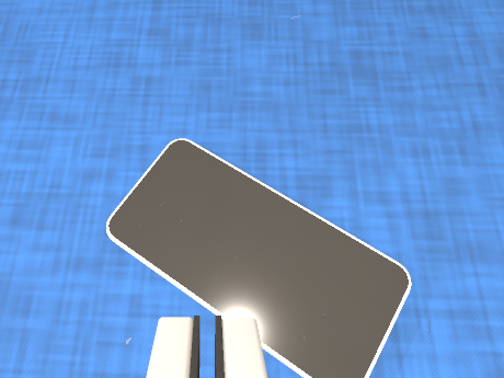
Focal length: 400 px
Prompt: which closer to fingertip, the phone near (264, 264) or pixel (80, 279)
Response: The answer is the phone near (264, 264).

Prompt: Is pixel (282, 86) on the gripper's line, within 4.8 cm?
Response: Nope.

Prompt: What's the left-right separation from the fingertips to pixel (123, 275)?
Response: Roughly 4.8 cm left.

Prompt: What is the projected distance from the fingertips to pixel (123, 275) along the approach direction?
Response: It's 7.1 cm.

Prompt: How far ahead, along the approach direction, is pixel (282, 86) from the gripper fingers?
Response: Approx. 14.2 cm.

